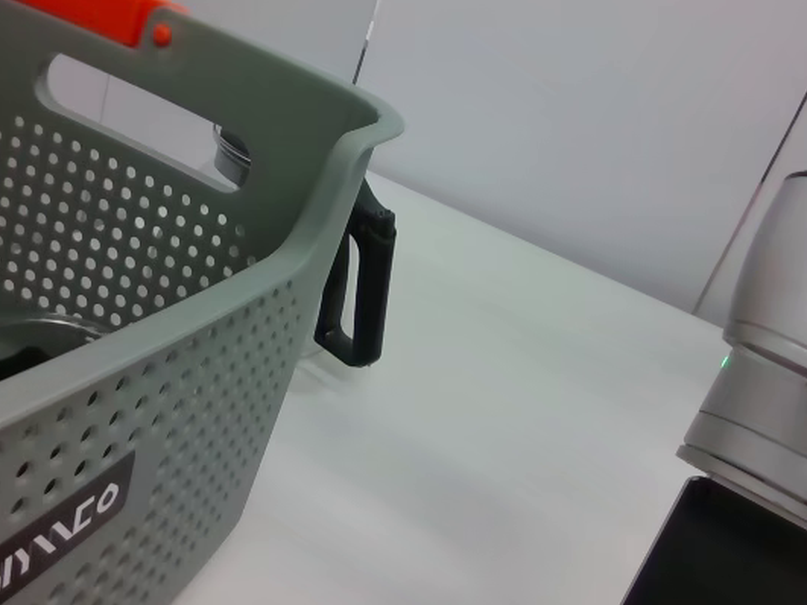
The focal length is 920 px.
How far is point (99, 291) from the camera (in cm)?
44.0
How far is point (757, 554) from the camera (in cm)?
27.4
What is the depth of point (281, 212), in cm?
38.7
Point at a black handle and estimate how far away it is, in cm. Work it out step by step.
Position in the image: (371, 227)
Edge pixels: (345, 364), (367, 183)
Size in the image = sqrt((367 - 345)**2 + (364 - 183)**2) = 182 px
Actual size ~ 10.5 cm
Depth = focal length * actual size / size in the image = 920 * 10.5 / 182 = 53.1 cm
